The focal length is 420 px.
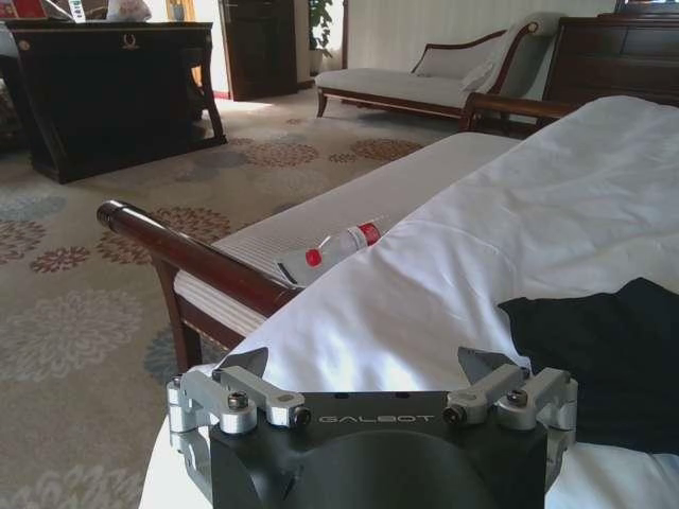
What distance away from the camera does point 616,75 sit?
2640 mm

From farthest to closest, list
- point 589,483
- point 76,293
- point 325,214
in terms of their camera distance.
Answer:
point 76,293 > point 325,214 > point 589,483

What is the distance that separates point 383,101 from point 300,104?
123.2 centimetres

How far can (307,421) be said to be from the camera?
0.128 metres

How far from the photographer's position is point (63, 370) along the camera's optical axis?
115.1cm

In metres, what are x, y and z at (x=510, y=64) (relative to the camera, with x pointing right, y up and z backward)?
(1.120, 1.295, -2.740)

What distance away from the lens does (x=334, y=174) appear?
2.552m

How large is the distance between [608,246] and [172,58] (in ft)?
9.922

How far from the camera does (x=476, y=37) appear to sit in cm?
343.1

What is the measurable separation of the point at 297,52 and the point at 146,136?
264.2 centimetres

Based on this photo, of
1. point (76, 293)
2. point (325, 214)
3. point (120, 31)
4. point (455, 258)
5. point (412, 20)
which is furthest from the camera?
point (412, 20)

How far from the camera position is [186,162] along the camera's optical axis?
8.835 feet

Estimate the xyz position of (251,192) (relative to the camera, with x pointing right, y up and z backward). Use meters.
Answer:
(-0.487, 0.372, -2.294)

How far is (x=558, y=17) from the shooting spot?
2.680 metres

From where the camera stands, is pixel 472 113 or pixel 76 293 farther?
pixel 472 113

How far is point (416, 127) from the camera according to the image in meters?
3.555

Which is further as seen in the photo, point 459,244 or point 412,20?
point 412,20

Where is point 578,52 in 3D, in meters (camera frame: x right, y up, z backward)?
(1.557, 1.363, -2.716)

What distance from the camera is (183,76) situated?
2931mm

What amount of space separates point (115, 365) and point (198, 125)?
98.40 inches

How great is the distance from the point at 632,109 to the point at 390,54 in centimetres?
306.0

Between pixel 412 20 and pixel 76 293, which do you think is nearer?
pixel 76 293

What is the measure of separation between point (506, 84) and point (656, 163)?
7.425 feet
